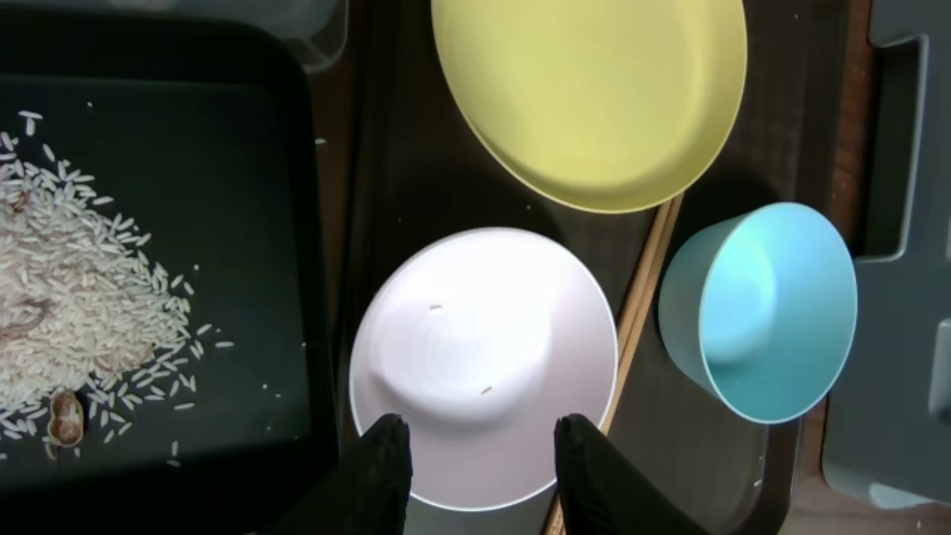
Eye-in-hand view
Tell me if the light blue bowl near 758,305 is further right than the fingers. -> yes
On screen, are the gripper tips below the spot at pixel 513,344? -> Yes.
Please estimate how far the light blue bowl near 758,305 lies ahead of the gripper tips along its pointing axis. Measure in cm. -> Something like 19.4 centimeters.
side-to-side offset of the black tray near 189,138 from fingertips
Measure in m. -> Just about 0.120 meters to the left.
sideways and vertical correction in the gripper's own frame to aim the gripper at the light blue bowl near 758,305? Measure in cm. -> Shift 17.8 centimeters to the right and 8.3 centimeters down.
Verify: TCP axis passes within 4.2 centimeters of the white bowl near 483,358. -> no
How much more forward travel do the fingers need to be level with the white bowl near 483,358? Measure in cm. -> Estimated 13.1 centimeters.
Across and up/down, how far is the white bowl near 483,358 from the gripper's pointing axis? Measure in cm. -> In the gripper frame, pointing the fingers straight at the white bowl near 483,358 calls for a shift of 0.2 centimeters to the right and 7.8 centimeters down.
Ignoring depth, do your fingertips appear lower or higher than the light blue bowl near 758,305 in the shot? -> In the shot, the fingertips appear lower than the light blue bowl near 758,305.
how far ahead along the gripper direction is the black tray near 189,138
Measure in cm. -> About 13.0 centimeters.
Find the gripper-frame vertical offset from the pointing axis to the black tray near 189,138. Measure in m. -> The gripper's vertical error to the black tray near 189,138, expressed in its own frame, is 0.033 meters up.
